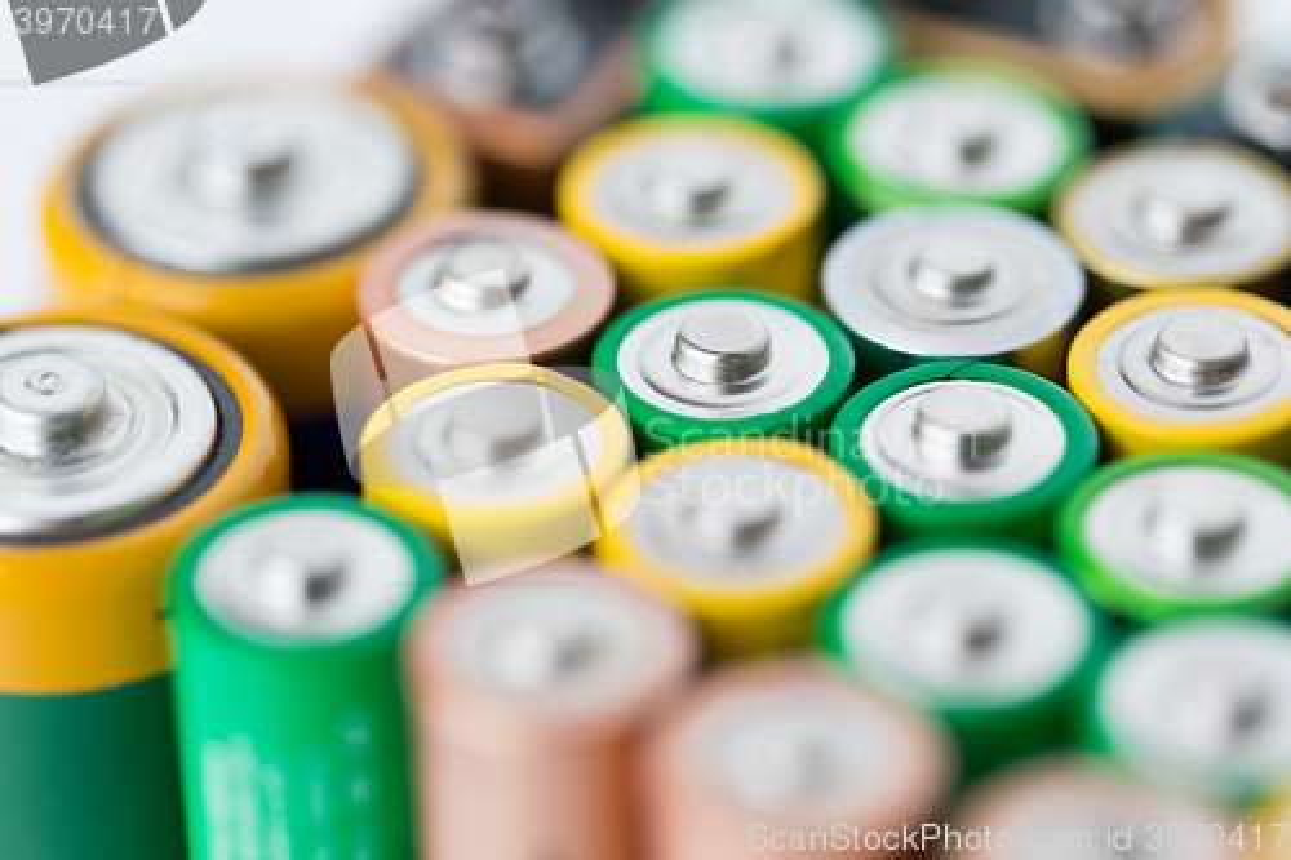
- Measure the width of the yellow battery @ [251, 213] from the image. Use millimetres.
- 27 mm.
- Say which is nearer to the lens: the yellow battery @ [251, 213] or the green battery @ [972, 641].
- The green battery.
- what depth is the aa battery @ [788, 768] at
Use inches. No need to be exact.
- 4 in.
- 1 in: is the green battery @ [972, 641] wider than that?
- No.
